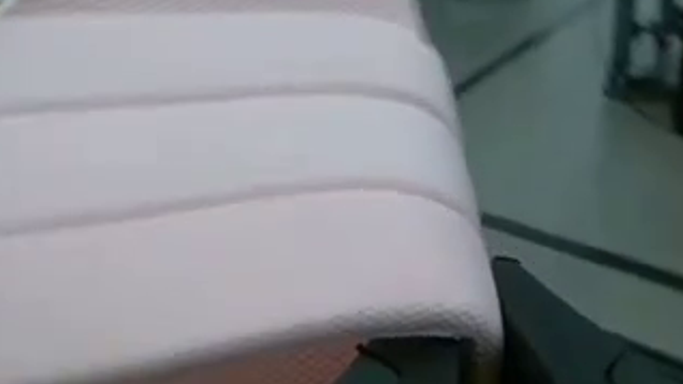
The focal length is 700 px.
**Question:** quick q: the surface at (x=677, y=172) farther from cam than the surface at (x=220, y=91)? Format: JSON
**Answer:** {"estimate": true}

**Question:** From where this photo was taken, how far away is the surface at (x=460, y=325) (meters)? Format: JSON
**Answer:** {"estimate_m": 0.080}

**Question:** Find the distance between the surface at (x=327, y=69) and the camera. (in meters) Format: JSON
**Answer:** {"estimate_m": 0.119}

